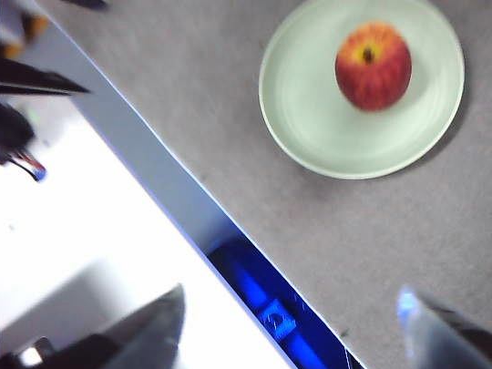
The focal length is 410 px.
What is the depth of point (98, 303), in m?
0.43
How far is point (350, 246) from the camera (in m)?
0.41
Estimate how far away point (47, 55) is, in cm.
142.5
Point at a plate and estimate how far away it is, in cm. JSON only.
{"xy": [337, 140], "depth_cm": 42.6}
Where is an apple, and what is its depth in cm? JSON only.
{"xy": [374, 58], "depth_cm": 36.0}
